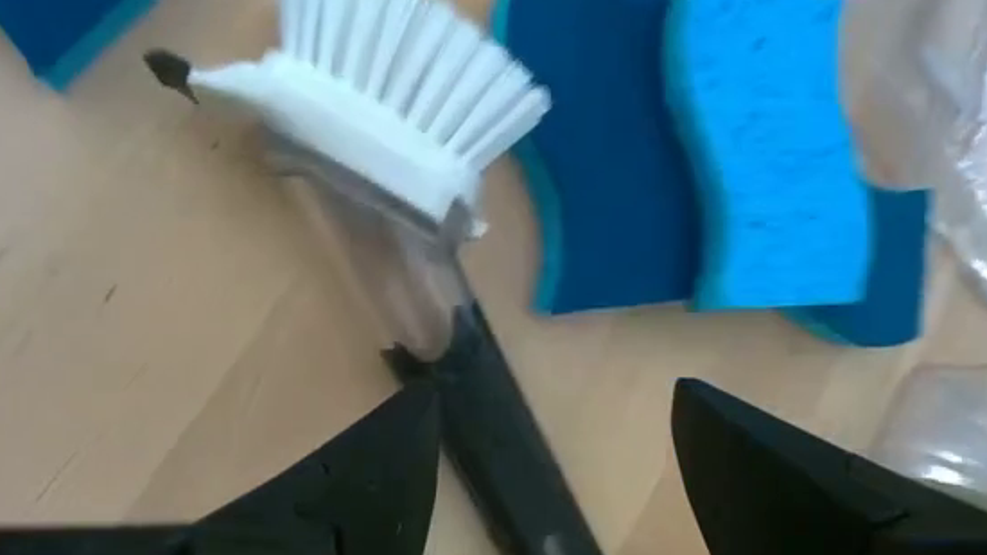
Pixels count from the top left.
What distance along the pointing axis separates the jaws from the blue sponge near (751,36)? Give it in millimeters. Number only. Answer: 101
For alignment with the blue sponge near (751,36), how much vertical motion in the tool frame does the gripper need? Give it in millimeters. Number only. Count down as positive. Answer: -71
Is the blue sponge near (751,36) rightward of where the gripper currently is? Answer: Yes.
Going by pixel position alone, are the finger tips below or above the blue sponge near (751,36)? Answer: Below.
